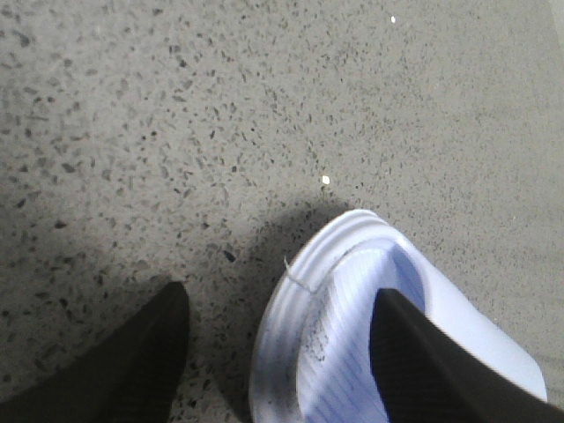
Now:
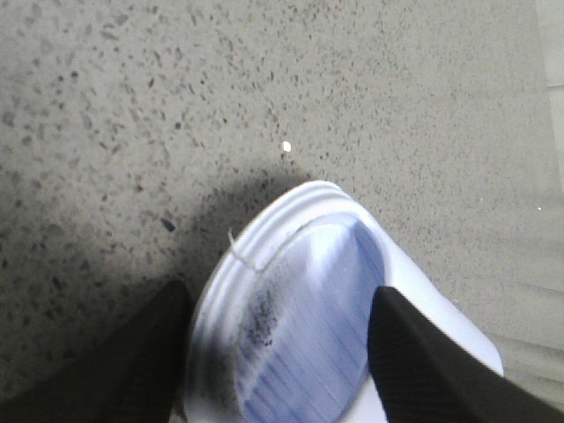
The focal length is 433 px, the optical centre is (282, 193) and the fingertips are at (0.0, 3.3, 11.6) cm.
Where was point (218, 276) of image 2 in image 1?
[278, 297]
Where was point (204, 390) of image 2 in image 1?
[270, 398]
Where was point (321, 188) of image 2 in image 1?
[360, 215]
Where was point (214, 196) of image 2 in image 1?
[266, 229]
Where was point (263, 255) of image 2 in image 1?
[316, 277]
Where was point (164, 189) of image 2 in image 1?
[225, 224]
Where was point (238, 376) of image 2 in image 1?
[299, 386]
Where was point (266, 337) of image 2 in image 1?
[319, 353]
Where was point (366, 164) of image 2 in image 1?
[398, 190]
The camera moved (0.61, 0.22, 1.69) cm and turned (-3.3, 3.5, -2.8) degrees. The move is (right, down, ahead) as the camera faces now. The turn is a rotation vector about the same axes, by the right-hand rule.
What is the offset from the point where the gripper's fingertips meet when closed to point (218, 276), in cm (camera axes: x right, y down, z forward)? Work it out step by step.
In image 1: (278, 297)
Lens distortion: small
Corrected for the turn = (278, 297) rotated by (3.3, -3.5, 2.8) degrees = (247, 270)
Disparity in x = 247 - 218 = 29 px
Pixels from centre = 247 - 282 = -35 px
Depth = (focal length * move right - pixels from centre * move ahead) / disparity = (433 * 0.61 - (-35) * 1.69) / 29 = (264.13 - (-59.15)) / 29 = 323.28 / 29 = 11.1 cm
Right of the camera = (x - centre x) * depth / focal length = (218 - 282) * 11.1 / 433 = -1.6 cm
Down from the camera = (y - centre y) * depth / focal length = (276 - 193) * 11.1 / 433 = 2.1 cm
Offset = (right, down, depth) - fingertips = (-1.6, 2.1, 11.1) - (0.0, 3.3, 11.6) = (-1.6, -1.2, -0.5) cm
Between the fingers? maybe
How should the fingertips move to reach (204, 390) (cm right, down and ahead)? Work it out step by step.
In image 1: (270, 398)
Lens distortion: small
Corrected for the turn = (270, 398) rotated by (3.3, -3.5, 2.8) degrees = (235, 368)
Disparity in x = 235 - 204 = 31 px
Pixels from centre = 235 - 282 = -47 px
Depth = (focal length * move right - pixels from centre * move ahead) / disparity = (433 * 0.61 - (-47) * 1.69) / 31 = (264.13 - (-79.43)) / 31 = 343.56 / 31 = 11.1 cm
Right of the camera = (x - centre x) * depth / focal length = (204 - 282) * 11.1 / 433 = -2.0 cm
Down from the camera = (y - centre y) * depth / focal length = (390 - 193) * 11.1 / 433 = 5.1 cm
Offset = (right, down, depth) - fingertips = (-2.0, 5.1, 11.1) - (0.0, 3.3, 11.6) = (-2.0, 1.8, -0.5) cm
Between the fingers? maybe
